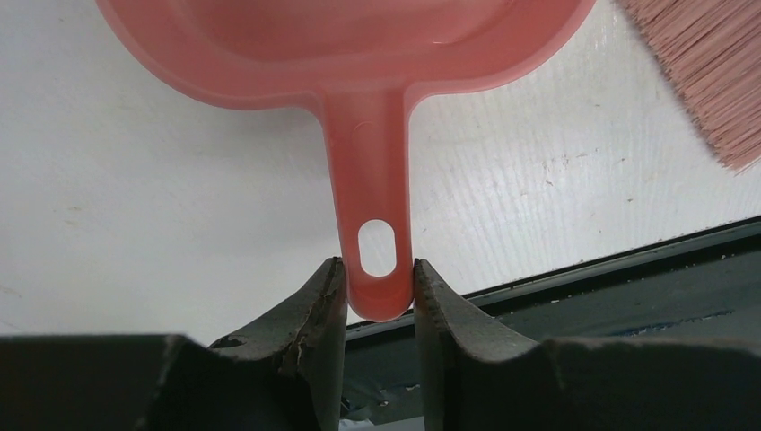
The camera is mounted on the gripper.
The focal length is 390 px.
What's the spacing between the jaw tips and the salmon-pink plastic dustpan seen at [347, 58] in inches? A rough figure will do.
3 in
Tell me the along-axis distance from the gripper's tips to the brush seen at [701, 33]. Report lengths in inches. A rough figure will do.
3 in
How far do the fingertips need to slide left or right to match up with the brush seen at [701, 33] in inches? A rough figure will do.
right 5 in
